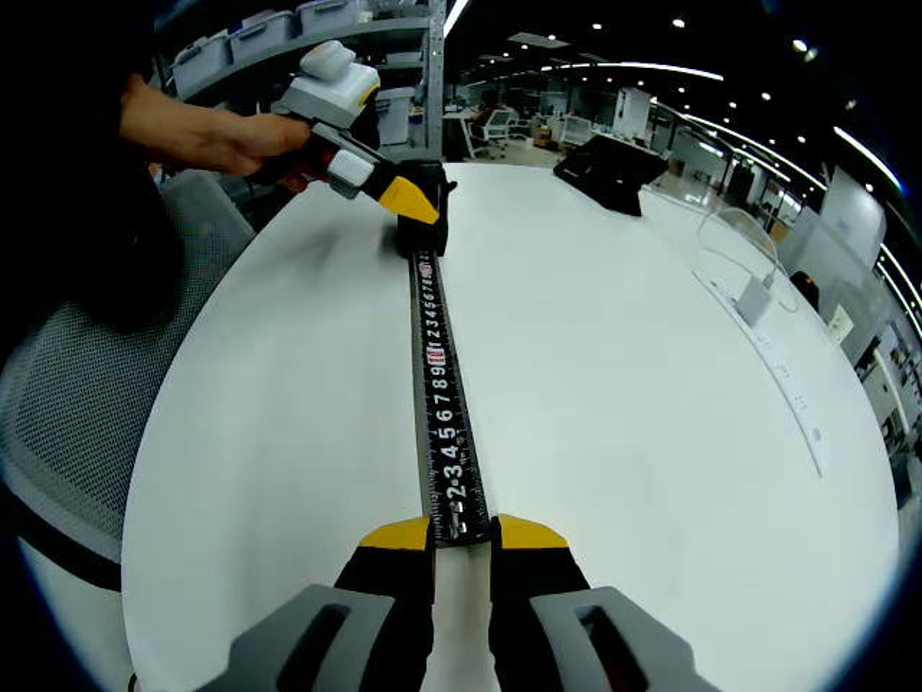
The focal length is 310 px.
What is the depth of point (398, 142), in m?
0.966
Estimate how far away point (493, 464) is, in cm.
14.7
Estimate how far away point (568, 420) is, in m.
0.165
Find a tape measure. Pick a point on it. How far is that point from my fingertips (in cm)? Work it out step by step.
Where the fingertips would meet: pixel (473, 506), depth ~ 12.5 cm
Tape measure: pixel (455, 508), depth ~ 11.3 cm
Ahead = object depth - fingertip depth = 11.3 - 12.5 = -1.2 cm
Right of the fingertips ~ -0.7 cm
Down from the fingertips ~ -0.5 cm
Distance = sqrt(ahead**2 + right**2 + down**2) = sqrt((-1.2)**2 + (-0.7)**2 + (-0.5)**2) = 1.5 cm
